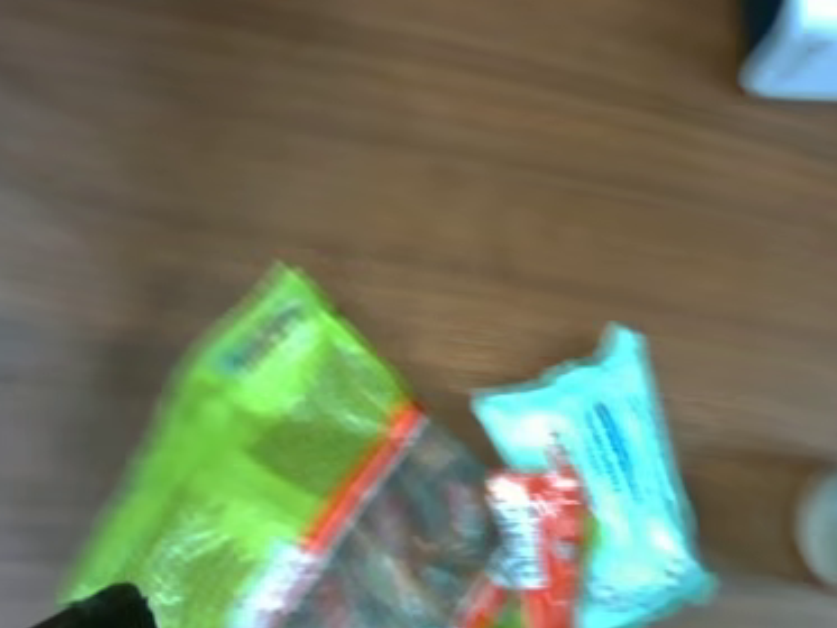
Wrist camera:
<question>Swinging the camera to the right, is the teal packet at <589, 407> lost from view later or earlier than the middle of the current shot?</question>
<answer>Later.</answer>
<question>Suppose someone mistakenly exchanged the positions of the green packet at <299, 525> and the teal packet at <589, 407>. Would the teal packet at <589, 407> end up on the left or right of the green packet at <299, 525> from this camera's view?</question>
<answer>Left.</answer>
